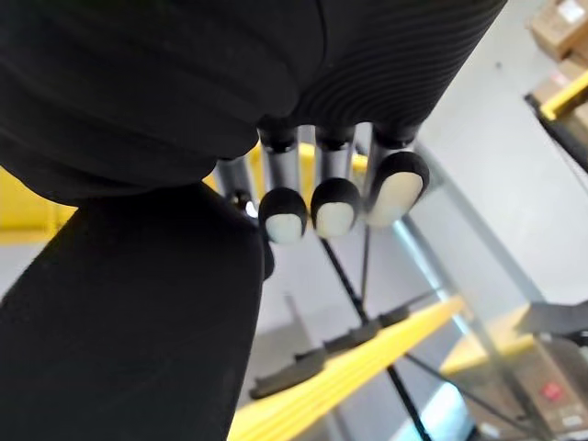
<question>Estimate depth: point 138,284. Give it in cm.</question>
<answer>around 7.4 cm</answer>
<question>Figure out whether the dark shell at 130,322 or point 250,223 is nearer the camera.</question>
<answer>the dark shell at 130,322</answer>
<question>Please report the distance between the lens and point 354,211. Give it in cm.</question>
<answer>around 11.6 cm</answer>
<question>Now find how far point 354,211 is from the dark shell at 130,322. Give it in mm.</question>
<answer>around 87 mm</answer>
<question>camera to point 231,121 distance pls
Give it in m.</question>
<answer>around 0.062 m</answer>
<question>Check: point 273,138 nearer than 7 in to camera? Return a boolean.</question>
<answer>true</answer>
